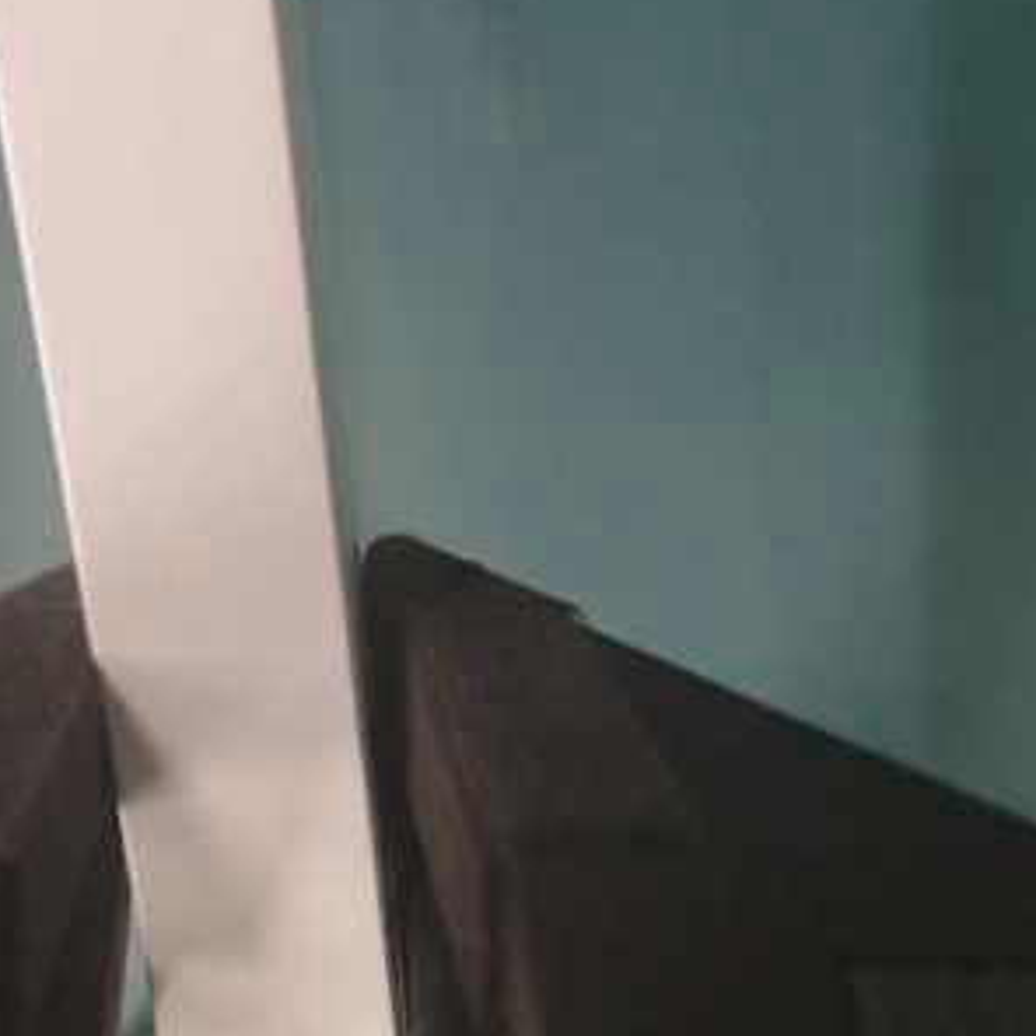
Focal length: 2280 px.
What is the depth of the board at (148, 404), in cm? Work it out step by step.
Real span ≈ 1.4 cm
Endpoints: (51, 416), (315, 385)
Span in pixels = sqrt((315 - 51)^2 + (416 - 385)^2) = 266 px
Depth = focal length * real span / span in pixels = 2280 * 1.4 / 266 = 12.0 cm
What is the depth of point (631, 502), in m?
0.50
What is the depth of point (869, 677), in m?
0.51
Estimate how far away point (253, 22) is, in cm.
11.1
